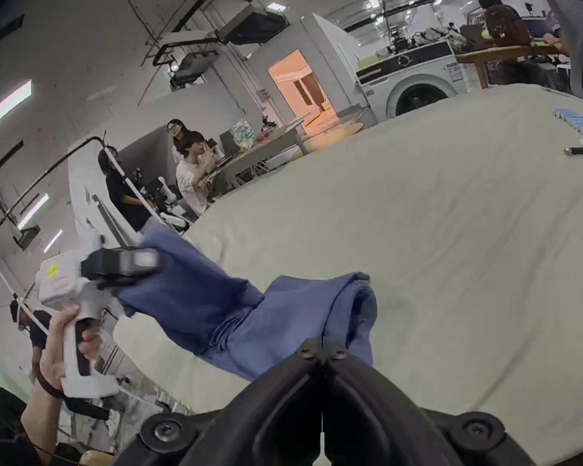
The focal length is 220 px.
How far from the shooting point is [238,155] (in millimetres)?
1456

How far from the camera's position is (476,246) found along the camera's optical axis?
199 millimetres

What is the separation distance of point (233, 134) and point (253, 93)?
16.979 feet

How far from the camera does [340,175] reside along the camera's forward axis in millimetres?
606

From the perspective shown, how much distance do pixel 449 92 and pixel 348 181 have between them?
103.1 centimetres

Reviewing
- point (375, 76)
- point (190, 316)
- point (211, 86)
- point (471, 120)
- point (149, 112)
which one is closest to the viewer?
point (190, 316)

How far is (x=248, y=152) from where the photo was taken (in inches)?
52.20

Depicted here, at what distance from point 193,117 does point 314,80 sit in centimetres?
325.7

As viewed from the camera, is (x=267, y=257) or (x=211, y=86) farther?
(x=211, y=86)

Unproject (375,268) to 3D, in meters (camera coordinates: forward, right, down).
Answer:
(0.276, 0.109, 0.046)

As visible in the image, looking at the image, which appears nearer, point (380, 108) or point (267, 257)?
point (267, 257)

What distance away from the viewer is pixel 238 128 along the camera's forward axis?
1318 millimetres

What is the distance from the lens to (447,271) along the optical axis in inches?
8.08

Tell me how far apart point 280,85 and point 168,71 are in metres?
3.125

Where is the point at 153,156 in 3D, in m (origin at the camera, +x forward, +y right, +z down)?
(4.984, -3.648, -1.993)

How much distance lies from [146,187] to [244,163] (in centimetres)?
215.2

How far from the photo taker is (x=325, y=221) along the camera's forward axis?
1.472 feet

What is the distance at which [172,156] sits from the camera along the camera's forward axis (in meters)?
4.835

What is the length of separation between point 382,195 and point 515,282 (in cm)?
29.2

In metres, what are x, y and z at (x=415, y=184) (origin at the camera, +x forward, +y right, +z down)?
(0.366, 0.227, -0.092)

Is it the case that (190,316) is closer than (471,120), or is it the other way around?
(190,316)

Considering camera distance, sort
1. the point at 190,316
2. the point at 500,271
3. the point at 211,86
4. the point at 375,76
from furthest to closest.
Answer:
the point at 211,86
the point at 375,76
the point at 190,316
the point at 500,271

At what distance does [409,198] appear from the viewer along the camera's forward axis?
1.131 ft
